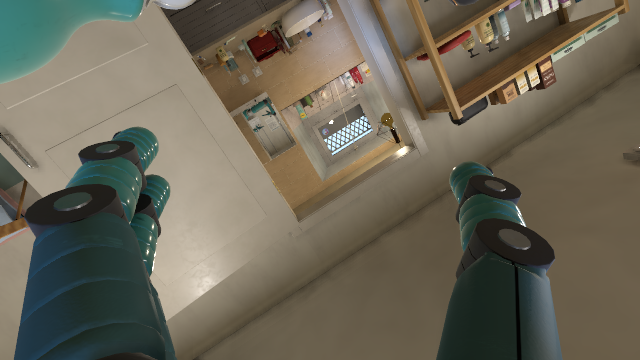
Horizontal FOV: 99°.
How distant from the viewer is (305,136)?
337.6cm

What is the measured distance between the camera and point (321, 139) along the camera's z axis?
355.9cm

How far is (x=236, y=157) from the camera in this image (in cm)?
146.9

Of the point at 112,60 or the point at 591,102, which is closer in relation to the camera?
the point at 112,60

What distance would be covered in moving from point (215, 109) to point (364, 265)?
1218 millimetres

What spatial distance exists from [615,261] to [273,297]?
1.628 metres

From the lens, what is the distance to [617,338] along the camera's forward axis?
2.594 feet

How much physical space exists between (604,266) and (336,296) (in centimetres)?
113.7

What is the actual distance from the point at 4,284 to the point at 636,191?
3024mm

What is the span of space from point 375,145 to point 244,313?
94.73 inches

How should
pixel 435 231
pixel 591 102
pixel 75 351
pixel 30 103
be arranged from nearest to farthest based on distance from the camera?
1. pixel 75 351
2. pixel 30 103
3. pixel 435 231
4. pixel 591 102

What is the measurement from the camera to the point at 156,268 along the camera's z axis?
139.0cm

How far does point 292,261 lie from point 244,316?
18.31 inches

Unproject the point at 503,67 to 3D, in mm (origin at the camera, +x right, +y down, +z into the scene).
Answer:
(1099, -674, 1644)

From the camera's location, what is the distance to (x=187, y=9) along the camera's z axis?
218.1cm

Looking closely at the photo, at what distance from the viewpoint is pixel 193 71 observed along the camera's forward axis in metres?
1.355

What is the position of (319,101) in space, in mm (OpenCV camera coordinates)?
(-6, -970, 3389)

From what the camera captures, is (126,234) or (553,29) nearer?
(126,234)

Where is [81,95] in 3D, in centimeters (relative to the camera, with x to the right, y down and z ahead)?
(-105.6, -37.4, 121.5)

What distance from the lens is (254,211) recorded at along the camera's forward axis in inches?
60.22

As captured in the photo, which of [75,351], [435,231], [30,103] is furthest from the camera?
[435,231]

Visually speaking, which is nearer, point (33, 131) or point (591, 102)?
point (33, 131)

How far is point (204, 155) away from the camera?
141.1 centimetres
